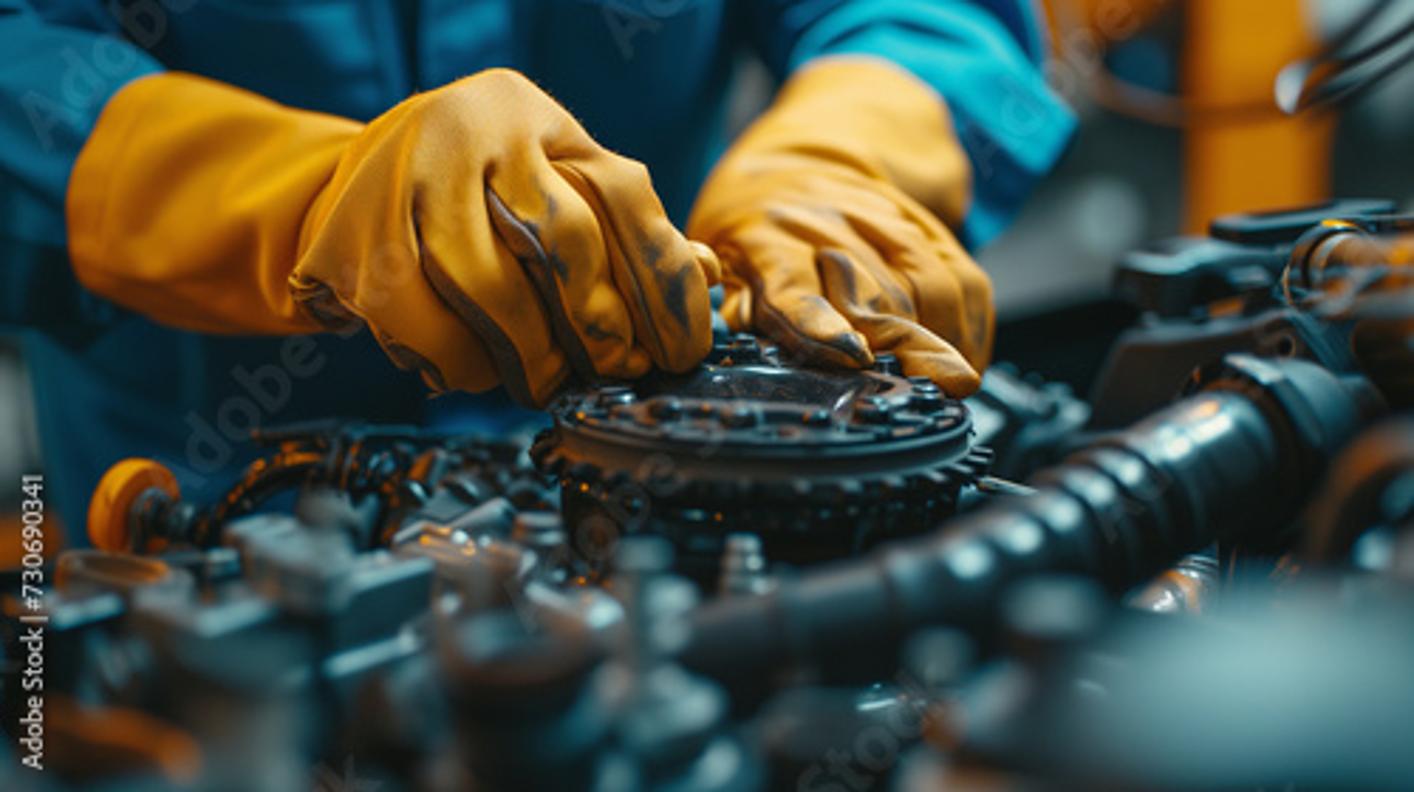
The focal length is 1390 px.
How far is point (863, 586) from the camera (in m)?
0.381
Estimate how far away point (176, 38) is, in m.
0.885
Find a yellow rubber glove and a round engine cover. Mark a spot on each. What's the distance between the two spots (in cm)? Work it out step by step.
Yellow rubber glove: at (391, 230), depth: about 59.4 cm
Round engine cover: at (759, 456), depth: about 46.6 cm
Difference across the image: about 17.7 cm
Depth difference = 59.4 - 46.6 = 12.8 cm
Straight-line distance = sqrt(difference across the image^2 + depth difference^2) = sqrt(17.7^2 + 12.8^2) = 21.8 cm
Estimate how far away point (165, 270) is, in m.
0.709
